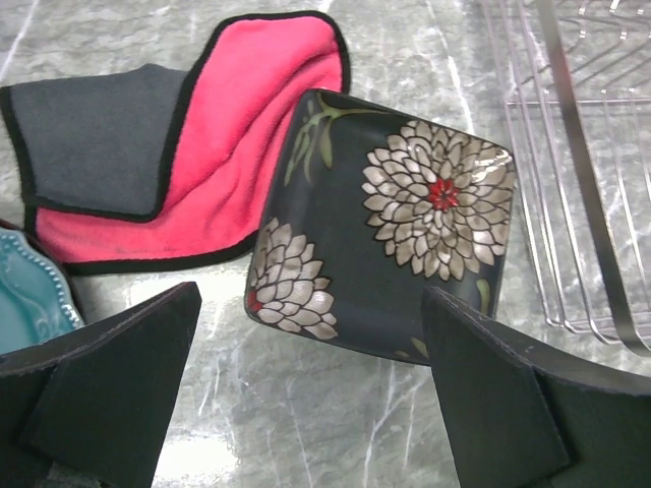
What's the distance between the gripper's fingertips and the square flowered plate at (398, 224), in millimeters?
approx. 195 mm

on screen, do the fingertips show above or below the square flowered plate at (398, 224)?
below

